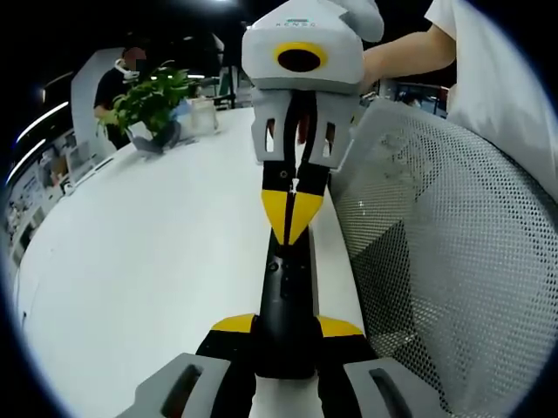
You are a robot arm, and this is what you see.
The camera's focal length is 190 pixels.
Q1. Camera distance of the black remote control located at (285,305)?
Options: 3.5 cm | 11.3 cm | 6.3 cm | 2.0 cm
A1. 11.3 cm

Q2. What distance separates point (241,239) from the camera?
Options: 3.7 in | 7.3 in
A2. 7.3 in

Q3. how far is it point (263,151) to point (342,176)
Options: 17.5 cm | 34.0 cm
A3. 17.5 cm

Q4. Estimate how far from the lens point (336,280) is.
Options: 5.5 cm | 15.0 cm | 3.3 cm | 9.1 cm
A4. 15.0 cm

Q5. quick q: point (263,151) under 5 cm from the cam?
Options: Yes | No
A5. No

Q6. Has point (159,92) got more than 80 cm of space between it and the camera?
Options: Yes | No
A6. No

